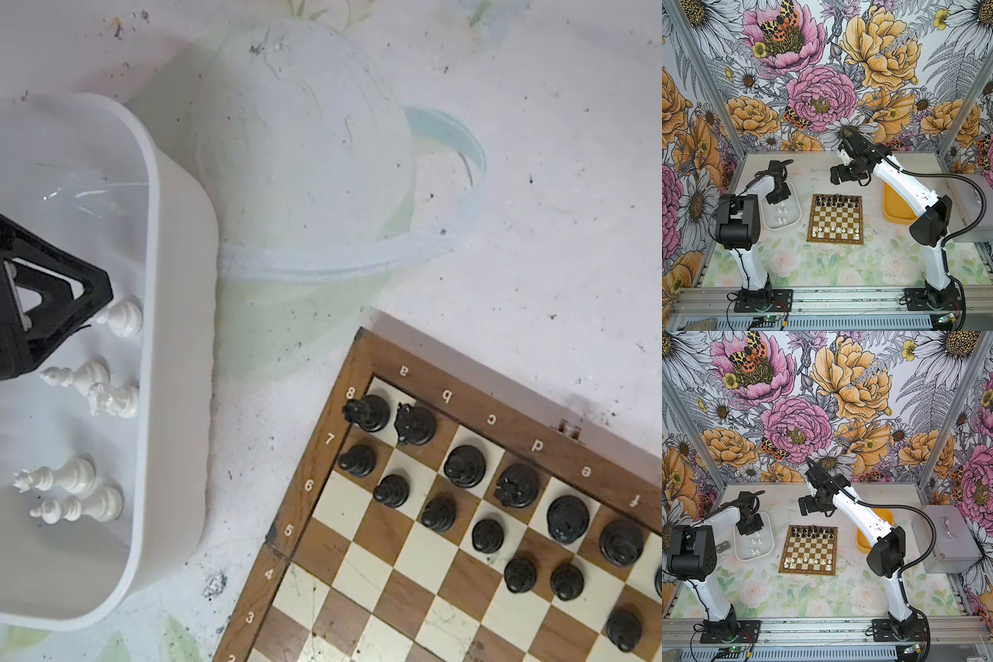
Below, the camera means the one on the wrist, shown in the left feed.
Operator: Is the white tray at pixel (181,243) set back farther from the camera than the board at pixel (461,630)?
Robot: yes
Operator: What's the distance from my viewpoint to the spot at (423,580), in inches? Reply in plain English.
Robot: The camera is separated from the spot at (423,580) by 10.8 inches.
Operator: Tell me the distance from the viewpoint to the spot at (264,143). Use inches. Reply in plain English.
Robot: The distance from the camera to the spot at (264,143) is 14.5 inches.
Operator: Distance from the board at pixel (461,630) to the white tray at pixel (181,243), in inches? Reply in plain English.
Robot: The real-world distance between the white tray at pixel (181,243) and the board at pixel (461,630) is approximately 9.1 inches.
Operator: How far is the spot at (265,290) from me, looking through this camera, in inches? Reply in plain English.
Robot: The depth of the spot at (265,290) is 14.0 inches.
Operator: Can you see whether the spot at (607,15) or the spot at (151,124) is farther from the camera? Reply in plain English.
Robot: As for the spot at (607,15) and the spot at (151,124), the farther away is the spot at (151,124).
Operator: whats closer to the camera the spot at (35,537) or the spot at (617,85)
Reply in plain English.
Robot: Of the spot at (35,537) and the spot at (617,85), the shallower in depth is the spot at (617,85).
